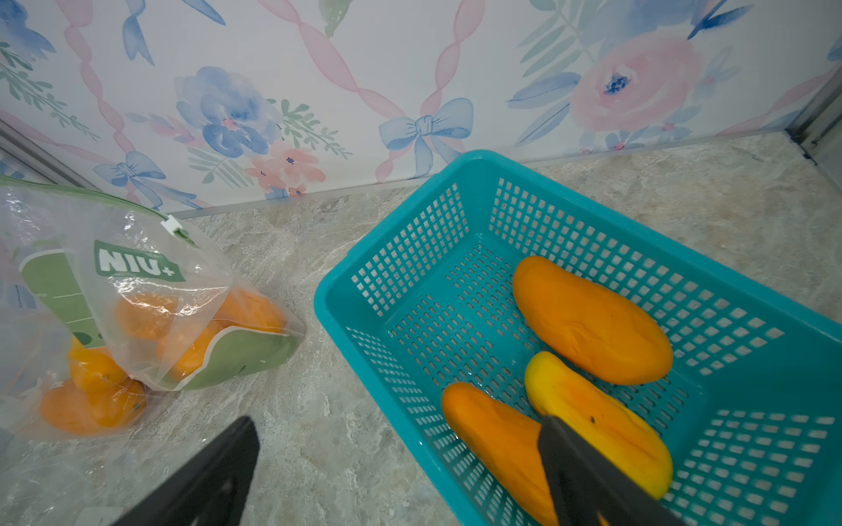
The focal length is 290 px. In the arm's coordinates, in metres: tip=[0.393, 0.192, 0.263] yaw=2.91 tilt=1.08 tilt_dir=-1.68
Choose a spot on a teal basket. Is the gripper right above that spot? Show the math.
Teal basket: pixel (474, 158)
Where the gripper would land: (453, 459)
Gap right in the picture ≈ 0.054 m
Gap up in the picture ≈ 0.288 m
Picture right, in the arm's axes = (cos(yaw), sin(yaw)) = (cos(2.91), sin(2.91)) = (-0.973, 0.230)
Picture up, in the arm's axes = (-sin(yaw), cos(yaw)) = (-0.230, -0.973)
Move = gap right × picture right + gap up × picture up = 0.054 × (-0.973, 0.230) + 0.288 × (-0.230, -0.973) = (-0.119, -0.268) m
Target = tip + move = (0.393, 0.192) + (-0.119, -0.268) = (0.274, -0.076) m
Length of the move = √((-0.119)² + (-0.268)²) = 0.293 m
Lined up (within 0.02 m)? 0.293 ≥ 0.02, so no
